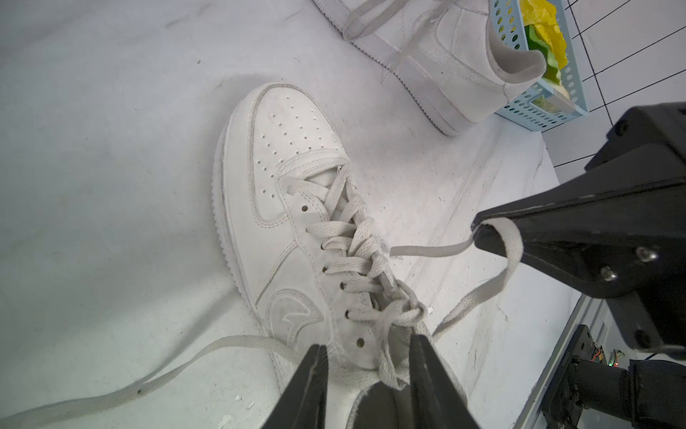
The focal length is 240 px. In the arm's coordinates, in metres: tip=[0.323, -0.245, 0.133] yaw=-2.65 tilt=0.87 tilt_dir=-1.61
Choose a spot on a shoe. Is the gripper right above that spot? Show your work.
Shoe: pixel (439, 45)
Where the gripper would land: (281, 316)
Gap right in the picture: about 0.122 m
Gap up in the picture: about 0.243 m
Picture right, in the arm's axes = (cos(yaw), sin(yaw)) = (cos(-2.65), sin(-2.65)) = (-0.882, -0.472)
Picture up, in the arm's axes = (-sin(yaw), cos(yaw)) = (0.472, -0.882)
Move = gap right * picture right + gap up * picture up = 0.122 * (-0.882, -0.472) + 0.243 * (0.472, -0.882) = (0.007, -0.272) m
New position = tip + move = (0.323, -0.245) + (0.007, -0.272) = (0.330, -0.517) m
Distance to move = sqrt(0.007^2 + (-0.272)^2) = 0.272 m
Lined up (within 0.02 m)? 0.272 >= 0.02, so no
